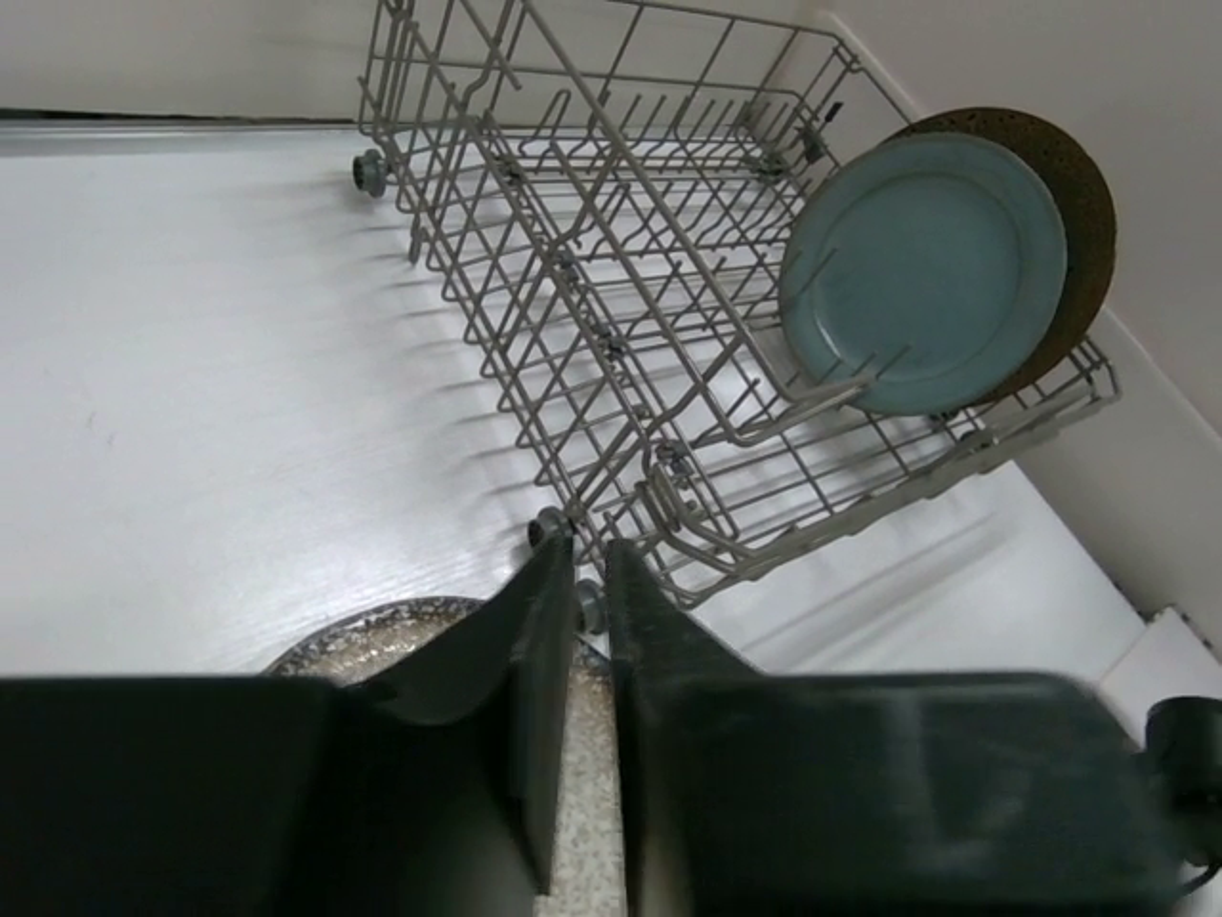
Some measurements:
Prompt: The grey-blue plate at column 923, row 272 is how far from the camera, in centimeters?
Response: 60.1

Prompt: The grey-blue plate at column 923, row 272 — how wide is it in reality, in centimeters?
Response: 21.9

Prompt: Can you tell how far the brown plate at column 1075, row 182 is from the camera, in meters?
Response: 0.537

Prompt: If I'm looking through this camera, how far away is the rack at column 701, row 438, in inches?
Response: 21.9

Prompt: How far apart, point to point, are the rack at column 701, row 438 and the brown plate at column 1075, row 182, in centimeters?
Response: 32.9

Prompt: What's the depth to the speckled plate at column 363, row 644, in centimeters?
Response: 39.7

